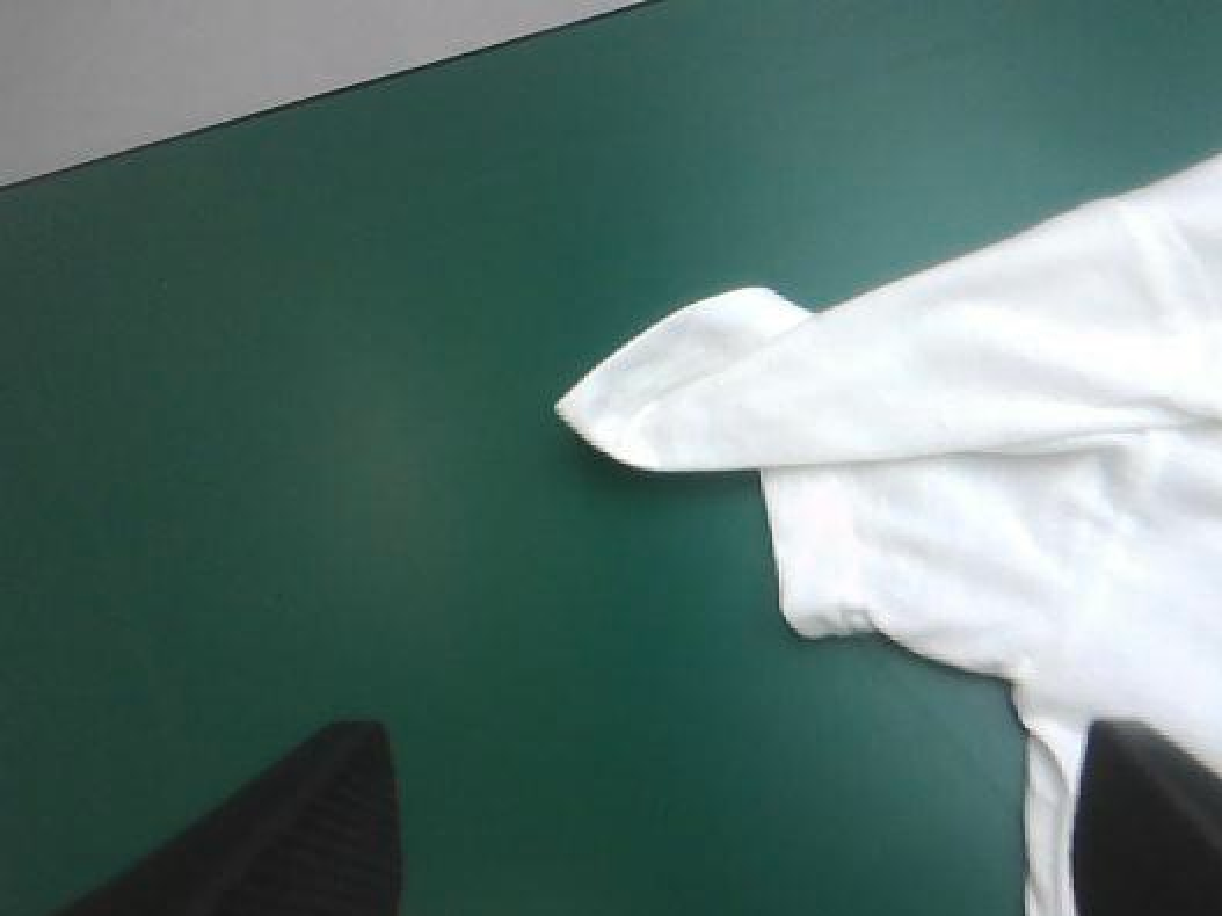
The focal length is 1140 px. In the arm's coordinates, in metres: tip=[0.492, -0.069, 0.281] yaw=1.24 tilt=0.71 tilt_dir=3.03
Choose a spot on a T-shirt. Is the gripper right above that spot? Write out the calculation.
T-shirt: pixel (1142, 462)
Spot straight below the gripper: (883, 850)
Offset right in the picture: about 0.079 m
Offset up in the picture: about 0.101 m
Picture right, in the arm's axes = (cos(yaw), sin(yaw)) = (cos(1.24), sin(1.24)) = (0.325, 0.946)
Picture up, in the arm's axes = (-sin(yaw), cos(yaw)) = (-0.946, 0.325)
Move = offset right * picture right + offset up * picture up = 0.079 * (0.325, 0.946) + 0.101 * (-0.946, 0.325) = (-0.070, 0.108) m
Goal = tip + move = (0.492, -0.069) + (-0.070, 0.108) = (0.422, 0.039) m
Distance to move = sqrt((-0.070)^2 + 0.108^2) = 0.129 m
Lined up (within 0.02 m)? 0.129 >= 0.02, so no
